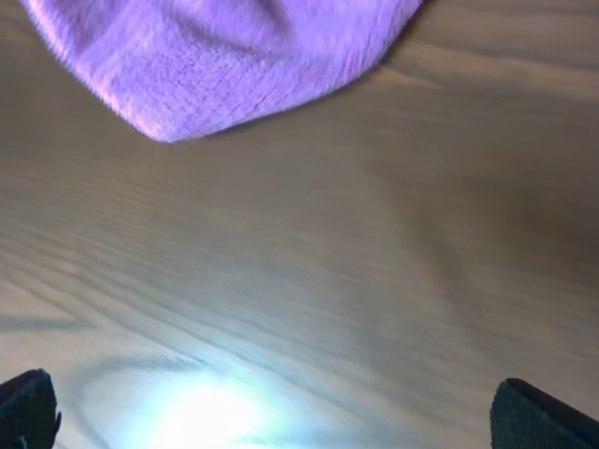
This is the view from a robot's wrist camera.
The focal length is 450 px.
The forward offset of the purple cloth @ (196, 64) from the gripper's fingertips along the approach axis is 22 cm.
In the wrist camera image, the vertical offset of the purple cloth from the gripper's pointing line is 6 cm up.
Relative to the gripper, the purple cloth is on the left.
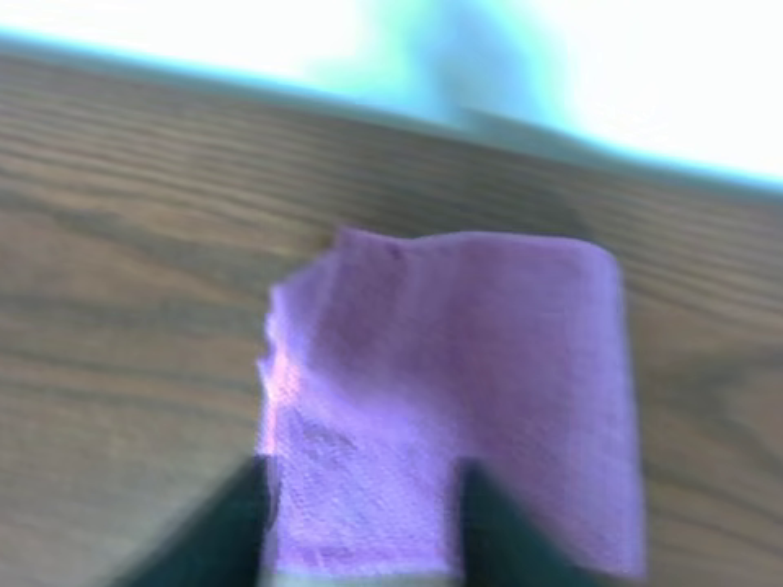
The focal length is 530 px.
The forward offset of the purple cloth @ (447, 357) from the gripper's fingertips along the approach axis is 10 cm.
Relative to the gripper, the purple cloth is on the right.
